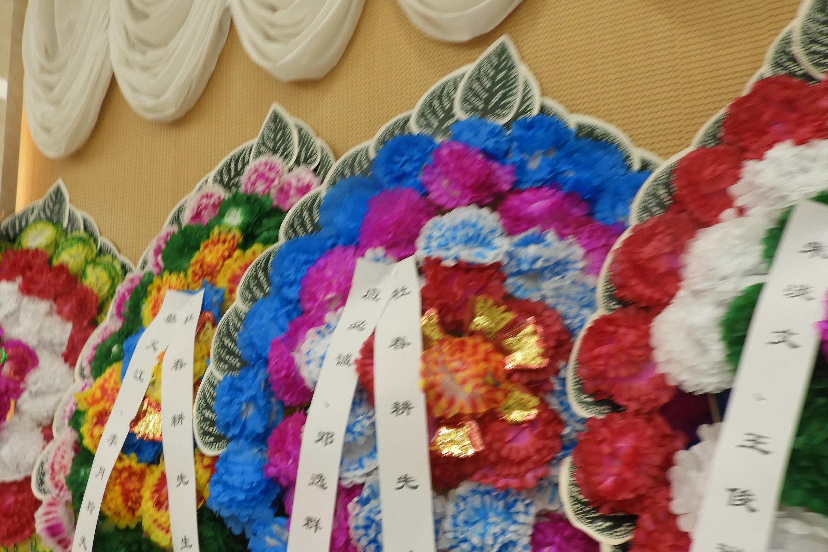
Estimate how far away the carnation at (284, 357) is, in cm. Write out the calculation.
Edges: (303, 313), (287, 406)
True span ≈ 19.4 cm
Span in the image = √((303 - 287)² + (406 - 313)²) = 94 px
Focal length ≈ 770 px
Distance from the camera = focal length · true span / span in the image = 770 · 19.4 / 94 = 158.9 cm
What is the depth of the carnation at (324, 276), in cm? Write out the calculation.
Edges: (338, 245), (323, 315)
True span ≈ 16.5 cm
Span in the image = √((338 - 323)² + (315 - 245)²) = 72 px
Distance from the camera = focal length · true span / span in the image = 770 · 16.5 / 72 = 176.5 cm
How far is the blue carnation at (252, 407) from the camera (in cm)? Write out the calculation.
Edges: (259, 363), (259, 442)
True span ≈ 18.0 cm
Span in the image = 442 - 363 = 79 px
Distance from the camera = focal length · true span / span in the image = 770 · 18.0 / 79 = 175.4 cm
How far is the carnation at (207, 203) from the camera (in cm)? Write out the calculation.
Edges: (212, 185), (196, 223)
True span ≈ 11.0 cm
Span in the image = √((212 - 196)² + (223 - 185)²) = 41 px
Distance from the camera = focal length · true span / span in the image = 770 · 11.0 / 41 = 206.6 cm
